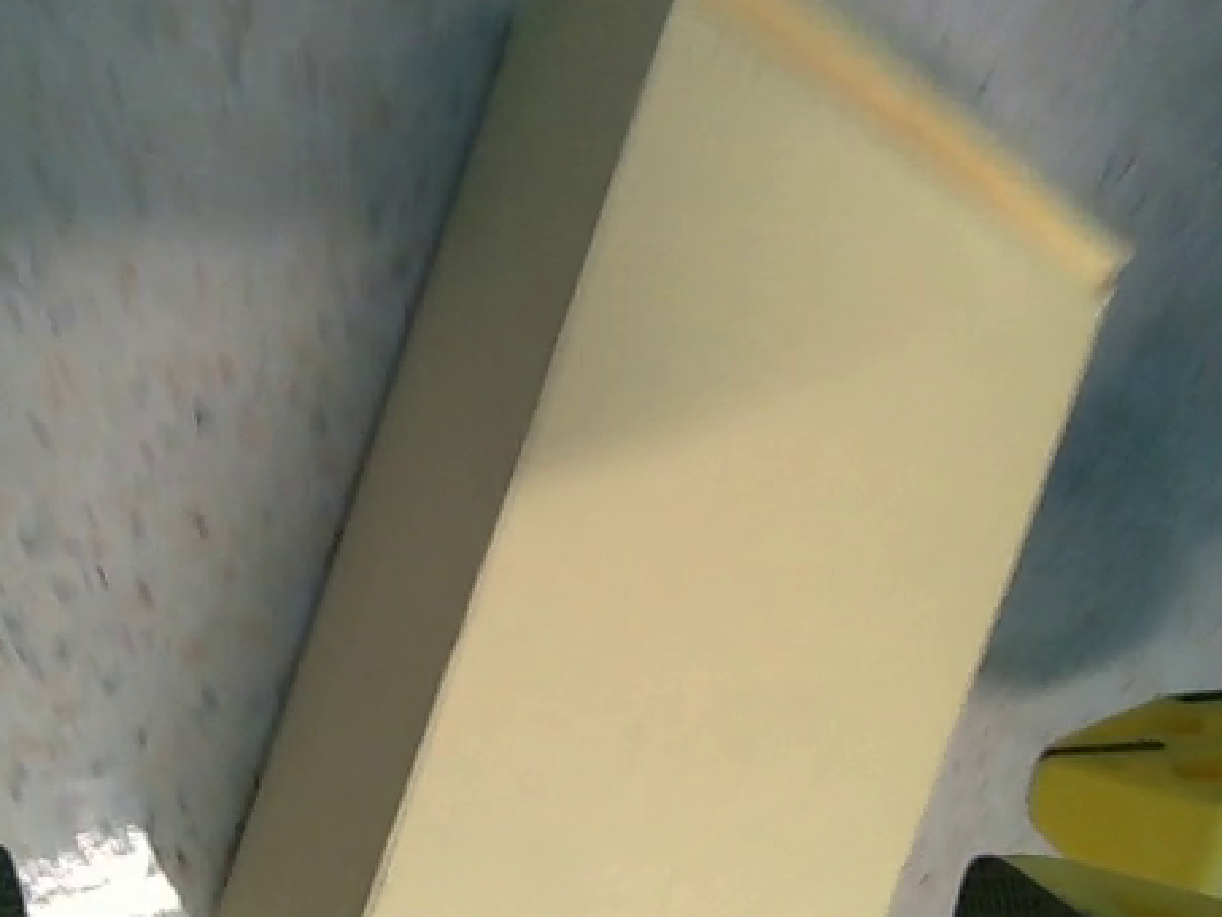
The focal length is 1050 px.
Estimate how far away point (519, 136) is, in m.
0.146
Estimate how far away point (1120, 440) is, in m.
0.256
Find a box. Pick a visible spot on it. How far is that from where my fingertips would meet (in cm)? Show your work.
Where the fingertips would meet: at (486, 904), depth: about 9.3 cm
Box: at (737, 373), depth: about 13.8 cm
Forward = object depth - fingertip depth = 13.8 - 9.3 = 4.5 cm
Right of the fingertips: about 3.4 cm
Down from the fingertips: about -5.3 cm
Straight-line distance = sqrt(forward^2 + right^2 + down^2) = sqrt(4.5^2 + 3.4^2 + (-5.3)^2) = 7.7 cm
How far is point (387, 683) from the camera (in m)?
0.137
